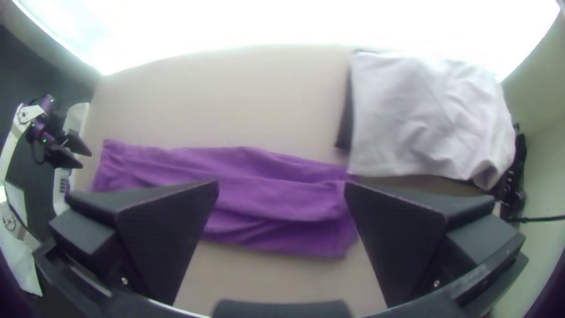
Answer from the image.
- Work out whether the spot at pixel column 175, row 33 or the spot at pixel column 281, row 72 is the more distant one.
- the spot at pixel column 175, row 33
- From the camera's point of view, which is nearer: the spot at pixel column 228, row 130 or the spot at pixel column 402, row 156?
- the spot at pixel column 402, row 156
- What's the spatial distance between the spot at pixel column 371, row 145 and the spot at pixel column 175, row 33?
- 57.3 cm
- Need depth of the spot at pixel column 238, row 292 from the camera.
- 24.8 cm
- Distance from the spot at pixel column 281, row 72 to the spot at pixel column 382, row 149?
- 21.1 cm
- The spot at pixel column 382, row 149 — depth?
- 22.3 cm
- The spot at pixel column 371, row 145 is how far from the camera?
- 22.4 cm
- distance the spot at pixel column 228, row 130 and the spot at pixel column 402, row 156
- 26.6 cm
